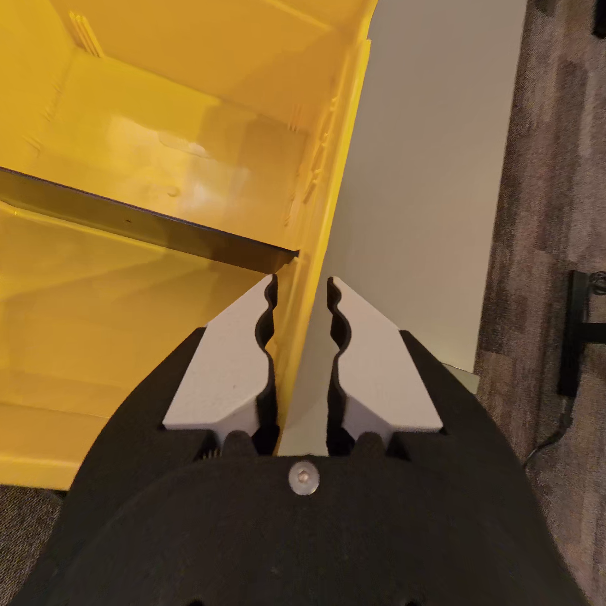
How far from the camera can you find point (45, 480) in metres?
0.12

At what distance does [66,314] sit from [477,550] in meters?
0.24

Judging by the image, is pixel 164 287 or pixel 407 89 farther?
pixel 407 89

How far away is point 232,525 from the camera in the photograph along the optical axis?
0.04 metres

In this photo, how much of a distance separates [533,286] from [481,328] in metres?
0.34

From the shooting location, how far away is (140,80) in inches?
7.85

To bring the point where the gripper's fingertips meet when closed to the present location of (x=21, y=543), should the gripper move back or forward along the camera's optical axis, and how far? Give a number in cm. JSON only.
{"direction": "forward", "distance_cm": 55.4}

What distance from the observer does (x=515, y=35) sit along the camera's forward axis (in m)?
0.28

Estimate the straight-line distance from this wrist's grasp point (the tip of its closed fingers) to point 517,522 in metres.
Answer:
0.12

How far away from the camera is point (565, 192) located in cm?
119.6

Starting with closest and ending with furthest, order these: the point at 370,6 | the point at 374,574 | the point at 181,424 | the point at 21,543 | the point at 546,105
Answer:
the point at 374,574, the point at 181,424, the point at 370,6, the point at 21,543, the point at 546,105

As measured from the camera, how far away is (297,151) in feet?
0.73

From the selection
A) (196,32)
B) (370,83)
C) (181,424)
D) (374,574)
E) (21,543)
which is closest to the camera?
(374,574)

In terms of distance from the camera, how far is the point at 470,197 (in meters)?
0.26

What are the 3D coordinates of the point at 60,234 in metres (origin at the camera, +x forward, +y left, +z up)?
(0.181, 0.173, 0.049)

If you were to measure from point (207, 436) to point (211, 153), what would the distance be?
0.719 feet

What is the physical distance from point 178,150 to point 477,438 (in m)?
0.25

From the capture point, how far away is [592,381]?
116.1cm

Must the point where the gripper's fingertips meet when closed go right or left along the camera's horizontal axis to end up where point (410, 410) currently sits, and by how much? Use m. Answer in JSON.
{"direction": "right", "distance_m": 0.028}

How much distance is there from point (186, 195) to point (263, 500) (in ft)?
0.70

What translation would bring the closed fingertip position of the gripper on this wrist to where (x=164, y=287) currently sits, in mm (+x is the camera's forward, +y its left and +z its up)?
(42, 106, -3)

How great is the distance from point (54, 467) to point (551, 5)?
7.683 feet

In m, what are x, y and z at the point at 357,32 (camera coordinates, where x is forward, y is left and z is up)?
(0.141, -0.030, 0.150)

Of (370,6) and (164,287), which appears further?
(164,287)

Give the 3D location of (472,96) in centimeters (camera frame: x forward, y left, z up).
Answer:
(26.6, -17.8, 21.6)

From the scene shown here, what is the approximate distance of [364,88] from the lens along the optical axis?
0.791ft

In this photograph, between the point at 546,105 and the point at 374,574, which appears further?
the point at 546,105
